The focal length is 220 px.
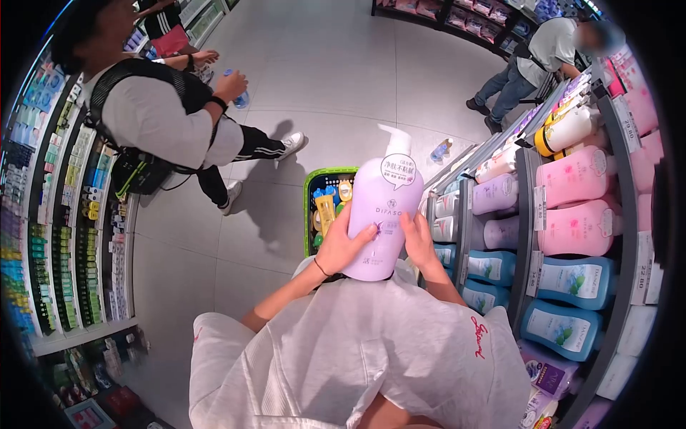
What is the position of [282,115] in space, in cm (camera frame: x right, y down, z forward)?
(-41.9, -80.5, 166.2)

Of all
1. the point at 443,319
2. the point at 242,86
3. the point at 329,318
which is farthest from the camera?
the point at 242,86

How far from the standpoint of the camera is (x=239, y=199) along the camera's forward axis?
145.5 cm

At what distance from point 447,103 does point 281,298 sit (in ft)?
6.446

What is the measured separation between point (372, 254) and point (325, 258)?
7.6 centimetres

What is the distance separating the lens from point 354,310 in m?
0.290

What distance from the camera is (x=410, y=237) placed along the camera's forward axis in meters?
0.321

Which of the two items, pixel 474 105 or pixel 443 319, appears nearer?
pixel 443 319

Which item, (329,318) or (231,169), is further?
(231,169)

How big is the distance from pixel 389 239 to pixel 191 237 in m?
1.632

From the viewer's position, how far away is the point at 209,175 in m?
1.131

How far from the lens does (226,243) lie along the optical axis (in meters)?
1.406

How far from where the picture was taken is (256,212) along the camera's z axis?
143.0 centimetres

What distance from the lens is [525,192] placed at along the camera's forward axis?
361 mm

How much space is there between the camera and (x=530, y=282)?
1.044ft

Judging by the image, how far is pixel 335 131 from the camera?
154.5 cm

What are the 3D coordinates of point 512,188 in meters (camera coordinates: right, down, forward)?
(0.488, -0.067, 0.448)

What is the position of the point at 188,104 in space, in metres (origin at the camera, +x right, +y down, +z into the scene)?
(-0.405, -0.302, 0.459)

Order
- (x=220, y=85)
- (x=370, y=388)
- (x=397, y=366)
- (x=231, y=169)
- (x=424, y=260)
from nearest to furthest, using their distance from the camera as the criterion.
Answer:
(x=370, y=388) → (x=397, y=366) → (x=424, y=260) → (x=220, y=85) → (x=231, y=169)

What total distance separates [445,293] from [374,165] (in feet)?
0.842

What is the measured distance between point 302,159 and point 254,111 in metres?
0.637

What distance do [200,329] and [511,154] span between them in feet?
2.833

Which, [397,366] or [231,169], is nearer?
[397,366]
